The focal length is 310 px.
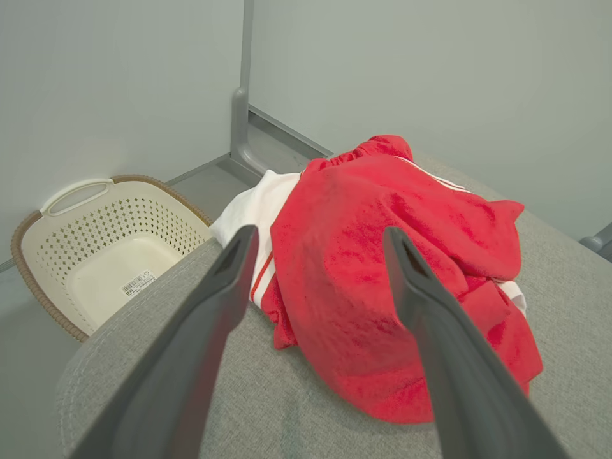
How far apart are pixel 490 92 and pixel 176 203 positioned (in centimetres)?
64.5

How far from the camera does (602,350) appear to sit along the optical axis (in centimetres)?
27.0

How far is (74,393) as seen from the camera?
18.8 cm

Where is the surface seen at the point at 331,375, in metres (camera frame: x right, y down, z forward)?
(0.014, 0.080, 0.172)

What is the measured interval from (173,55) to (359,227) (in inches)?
20.21

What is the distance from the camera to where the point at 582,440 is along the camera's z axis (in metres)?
0.216

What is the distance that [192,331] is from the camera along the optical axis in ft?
0.223

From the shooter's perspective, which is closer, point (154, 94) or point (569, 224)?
point (154, 94)

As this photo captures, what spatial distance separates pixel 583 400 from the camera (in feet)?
0.773

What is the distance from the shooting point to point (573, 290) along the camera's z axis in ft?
1.034

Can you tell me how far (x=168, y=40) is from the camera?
1.603ft

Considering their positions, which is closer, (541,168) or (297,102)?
(541,168)

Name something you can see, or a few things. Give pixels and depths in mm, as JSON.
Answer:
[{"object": "cream perforated laundry basket", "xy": [94, 255], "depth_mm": 572}]

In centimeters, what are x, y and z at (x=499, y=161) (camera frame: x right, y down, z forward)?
(41.6, -14.6, 65.4)

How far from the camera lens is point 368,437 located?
0.651ft

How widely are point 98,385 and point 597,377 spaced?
38.0 cm

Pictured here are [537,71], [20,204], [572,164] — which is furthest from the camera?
[572,164]

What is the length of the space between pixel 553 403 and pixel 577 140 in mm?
546
